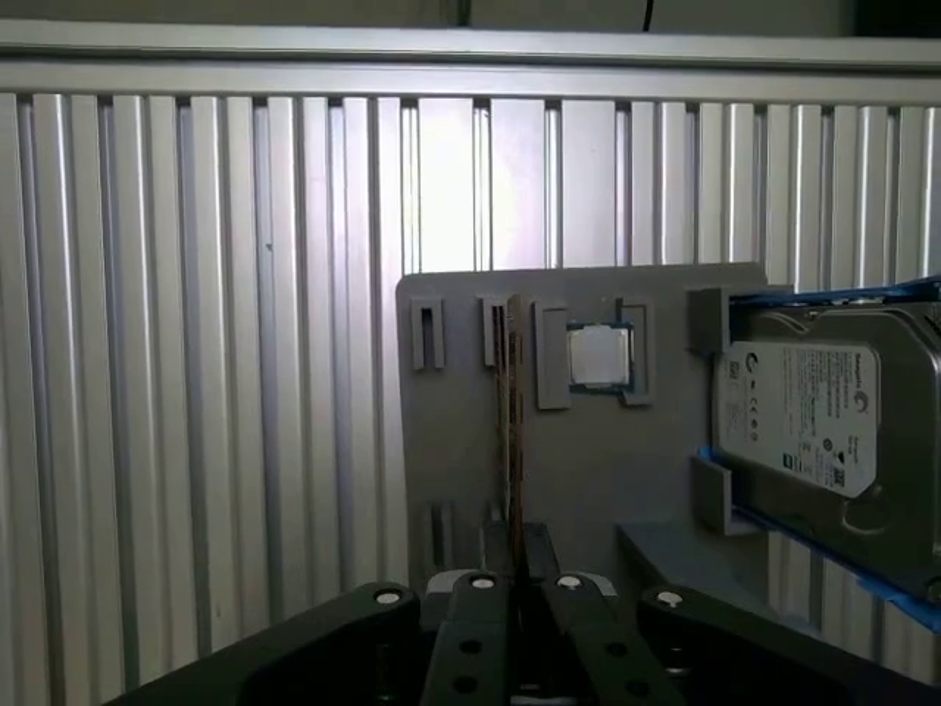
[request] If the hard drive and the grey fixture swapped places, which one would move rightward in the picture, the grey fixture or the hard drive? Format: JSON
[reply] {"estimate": "the grey fixture"}
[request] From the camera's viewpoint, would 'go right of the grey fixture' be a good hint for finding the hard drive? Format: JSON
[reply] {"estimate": "yes"}
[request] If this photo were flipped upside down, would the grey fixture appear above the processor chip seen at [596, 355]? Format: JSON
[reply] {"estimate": "yes"}
